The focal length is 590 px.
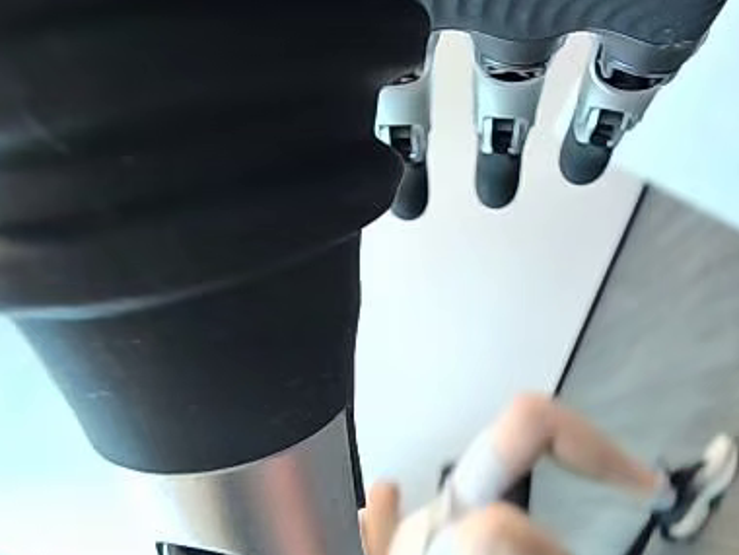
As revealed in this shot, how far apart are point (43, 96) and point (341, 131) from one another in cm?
2.4

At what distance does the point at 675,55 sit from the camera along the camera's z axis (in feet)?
0.359

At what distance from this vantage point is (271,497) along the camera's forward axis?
6.8 centimetres

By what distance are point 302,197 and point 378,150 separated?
1.1cm

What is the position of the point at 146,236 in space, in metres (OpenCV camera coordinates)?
(-0.018, -0.003, 0.052)

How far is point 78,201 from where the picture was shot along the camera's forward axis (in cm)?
5.1

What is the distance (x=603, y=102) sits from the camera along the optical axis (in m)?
0.148

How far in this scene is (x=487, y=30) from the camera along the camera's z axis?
0.093 meters

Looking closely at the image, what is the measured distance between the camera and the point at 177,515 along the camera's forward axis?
66 millimetres

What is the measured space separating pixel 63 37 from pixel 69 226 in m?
0.014

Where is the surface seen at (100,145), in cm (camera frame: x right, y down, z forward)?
(-2.0, -1.0, 4.9)

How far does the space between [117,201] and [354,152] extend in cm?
2.2

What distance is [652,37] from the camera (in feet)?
0.319

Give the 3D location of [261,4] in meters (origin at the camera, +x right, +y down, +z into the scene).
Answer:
(-0.008, -0.022, 0.051)

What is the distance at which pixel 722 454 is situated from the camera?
1.271 meters

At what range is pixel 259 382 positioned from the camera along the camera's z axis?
0.062m
